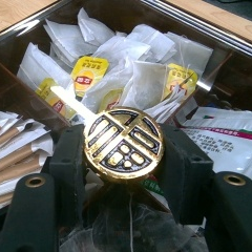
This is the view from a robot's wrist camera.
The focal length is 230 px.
<question>Tell me the distance from the viewpoint to the round gold knob at (122, 143).</question>
<answer>Roughly 8.8 cm.</answer>
<question>The point at (67, 69) or the point at (180, 213): which one is farther away from the camera?</question>
<answer>The point at (67, 69).</answer>
<question>Quick one: the point at (243, 131) nearer the lens than the point at (194, 180)?</question>
<answer>No.</answer>
